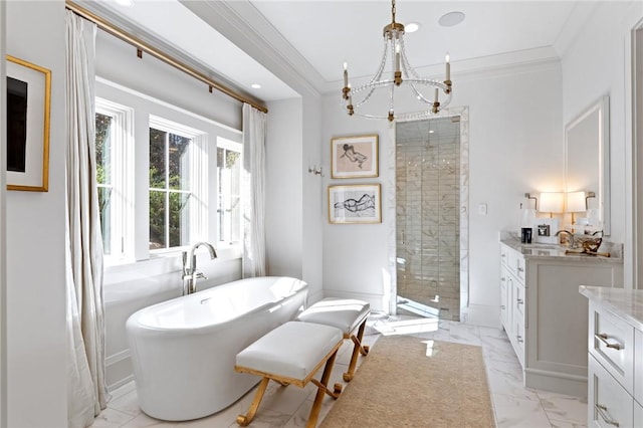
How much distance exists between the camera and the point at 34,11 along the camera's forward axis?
1.09 m

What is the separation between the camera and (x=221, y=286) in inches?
113

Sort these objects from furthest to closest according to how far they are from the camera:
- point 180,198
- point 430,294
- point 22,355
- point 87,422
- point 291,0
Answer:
1. point 430,294
2. point 180,198
3. point 291,0
4. point 87,422
5. point 22,355

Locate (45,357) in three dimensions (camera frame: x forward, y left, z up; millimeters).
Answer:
(1104, 934, -485)

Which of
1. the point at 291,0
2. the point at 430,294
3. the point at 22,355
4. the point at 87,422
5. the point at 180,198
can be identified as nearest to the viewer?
the point at 22,355

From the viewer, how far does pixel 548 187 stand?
3.29 m

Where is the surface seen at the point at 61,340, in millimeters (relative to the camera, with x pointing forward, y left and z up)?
(1171, 932, -453)

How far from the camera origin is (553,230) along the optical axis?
10.0 ft

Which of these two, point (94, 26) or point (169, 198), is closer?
point (94, 26)

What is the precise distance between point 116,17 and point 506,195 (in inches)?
146

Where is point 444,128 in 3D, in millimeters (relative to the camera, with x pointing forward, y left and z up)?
(3688, -1391, 971)

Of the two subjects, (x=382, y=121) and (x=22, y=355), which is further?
(x=382, y=121)

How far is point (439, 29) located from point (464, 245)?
2152 millimetres

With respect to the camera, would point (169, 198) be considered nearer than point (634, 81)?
No

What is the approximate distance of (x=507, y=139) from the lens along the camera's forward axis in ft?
11.2

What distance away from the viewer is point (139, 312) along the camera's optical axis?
2.01m

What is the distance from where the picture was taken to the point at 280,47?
2.99m

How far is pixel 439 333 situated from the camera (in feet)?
10.9

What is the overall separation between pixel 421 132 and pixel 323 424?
308 cm

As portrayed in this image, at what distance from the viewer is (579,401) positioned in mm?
2105

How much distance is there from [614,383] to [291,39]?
3136mm

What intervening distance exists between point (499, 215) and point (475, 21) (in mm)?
1876

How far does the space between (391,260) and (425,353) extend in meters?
1.24
